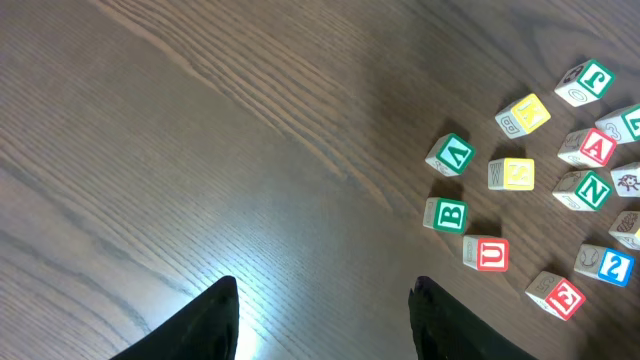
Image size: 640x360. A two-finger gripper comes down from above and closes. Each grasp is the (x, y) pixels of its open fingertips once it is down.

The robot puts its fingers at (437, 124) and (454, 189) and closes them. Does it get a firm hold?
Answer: Yes

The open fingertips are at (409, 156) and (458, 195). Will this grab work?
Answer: No

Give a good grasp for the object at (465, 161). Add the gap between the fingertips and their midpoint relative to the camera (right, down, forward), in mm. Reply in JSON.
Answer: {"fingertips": [[424, 142], [466, 171]], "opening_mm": 53, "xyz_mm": [126, -24, 332]}

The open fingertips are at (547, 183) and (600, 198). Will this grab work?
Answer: Yes

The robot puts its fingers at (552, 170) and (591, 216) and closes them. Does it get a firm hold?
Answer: Yes

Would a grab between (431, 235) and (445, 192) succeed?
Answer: Yes

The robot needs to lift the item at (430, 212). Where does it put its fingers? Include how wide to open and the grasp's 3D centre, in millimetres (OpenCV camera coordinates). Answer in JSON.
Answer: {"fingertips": [[436, 244], [444, 184]], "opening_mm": 61, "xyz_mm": [120, 34, 329]}

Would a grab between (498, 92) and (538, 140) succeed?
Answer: Yes

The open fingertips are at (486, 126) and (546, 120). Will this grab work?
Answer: Yes

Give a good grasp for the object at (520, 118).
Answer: [[508, 94], [527, 141]]

